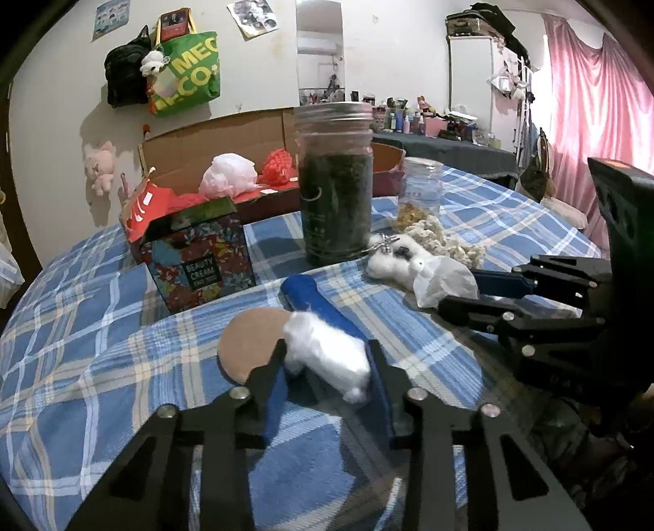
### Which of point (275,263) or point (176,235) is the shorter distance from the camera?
point (176,235)

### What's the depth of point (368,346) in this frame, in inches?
4.3 inches

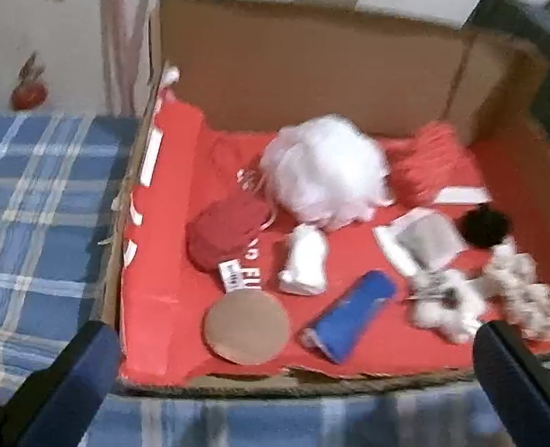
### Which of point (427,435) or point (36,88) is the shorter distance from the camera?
point (427,435)

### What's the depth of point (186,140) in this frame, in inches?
14.0 inches

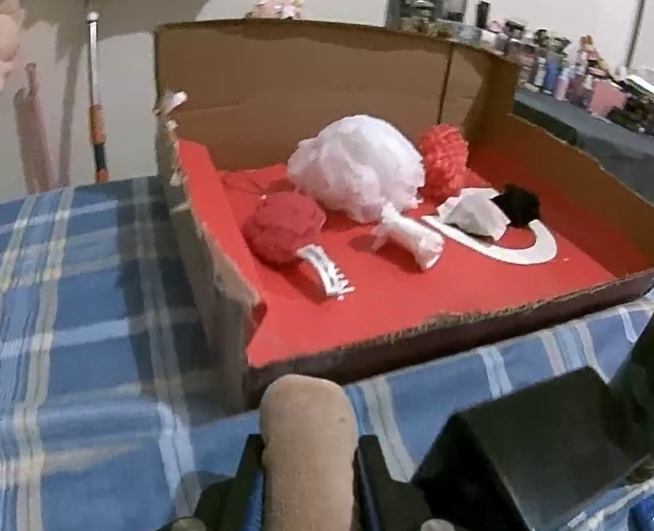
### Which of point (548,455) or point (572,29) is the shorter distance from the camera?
point (548,455)

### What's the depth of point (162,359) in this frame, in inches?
7.6 inches

